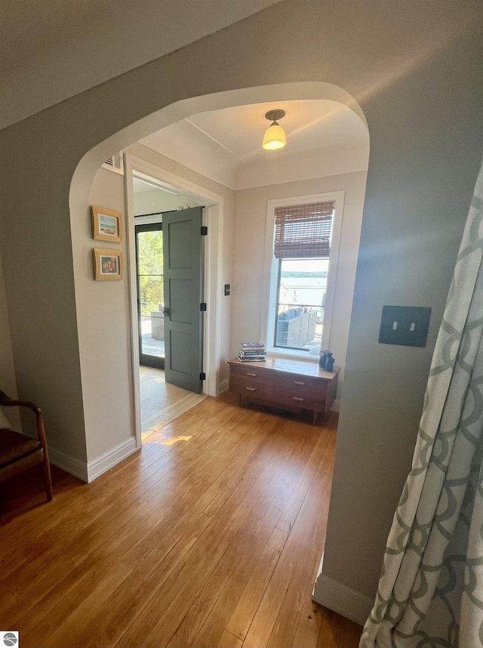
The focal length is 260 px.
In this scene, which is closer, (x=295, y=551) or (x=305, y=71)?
(x=305, y=71)

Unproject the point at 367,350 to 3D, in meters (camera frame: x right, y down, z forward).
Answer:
(0.45, 0.09, 0.95)

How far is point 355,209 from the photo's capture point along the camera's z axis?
2584mm

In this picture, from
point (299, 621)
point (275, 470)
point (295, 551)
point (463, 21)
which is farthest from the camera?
point (275, 470)

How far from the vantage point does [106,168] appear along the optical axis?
68.0 inches

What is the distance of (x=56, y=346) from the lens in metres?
1.80

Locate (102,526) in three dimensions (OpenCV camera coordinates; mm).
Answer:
(-795, 1157, 1508)

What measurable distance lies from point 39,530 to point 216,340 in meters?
2.08

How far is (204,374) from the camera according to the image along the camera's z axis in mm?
3217

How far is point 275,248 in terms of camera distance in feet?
9.99

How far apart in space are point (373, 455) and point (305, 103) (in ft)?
7.34

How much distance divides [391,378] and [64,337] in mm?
1887

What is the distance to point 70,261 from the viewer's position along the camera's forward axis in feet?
5.29

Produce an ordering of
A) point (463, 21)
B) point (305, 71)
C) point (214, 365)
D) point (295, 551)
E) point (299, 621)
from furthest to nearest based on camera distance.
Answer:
point (214, 365) > point (295, 551) > point (299, 621) > point (305, 71) > point (463, 21)

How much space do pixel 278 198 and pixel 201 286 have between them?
1303 millimetres

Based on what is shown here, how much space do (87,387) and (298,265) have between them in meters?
2.36

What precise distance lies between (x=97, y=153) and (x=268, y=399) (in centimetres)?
245

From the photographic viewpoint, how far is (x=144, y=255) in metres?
4.05

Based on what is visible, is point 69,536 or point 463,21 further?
point 69,536

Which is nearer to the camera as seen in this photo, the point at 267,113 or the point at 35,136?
the point at 35,136

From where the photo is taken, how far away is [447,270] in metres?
0.81

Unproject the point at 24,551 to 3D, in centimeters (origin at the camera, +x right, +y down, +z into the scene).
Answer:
(-112, 118, 137)

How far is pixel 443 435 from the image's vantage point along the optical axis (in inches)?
30.1
